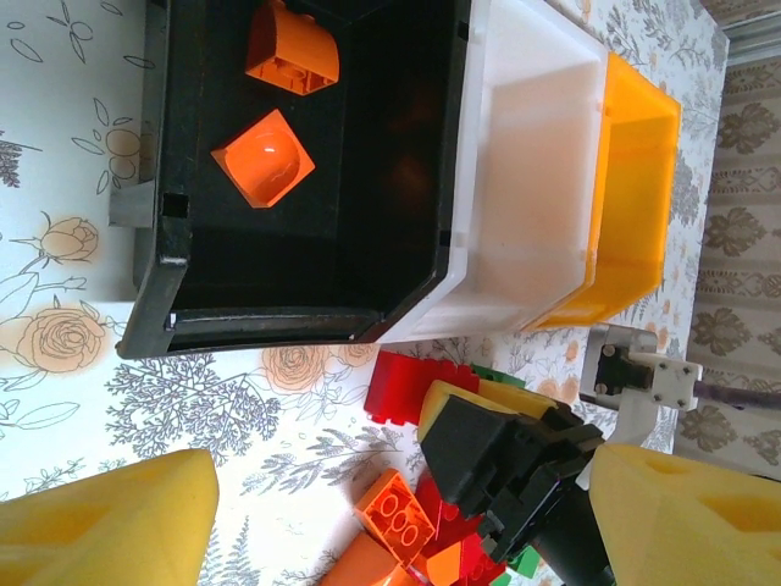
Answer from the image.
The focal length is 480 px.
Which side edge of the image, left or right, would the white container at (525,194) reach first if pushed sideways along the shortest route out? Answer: right
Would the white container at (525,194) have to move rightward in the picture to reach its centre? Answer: no
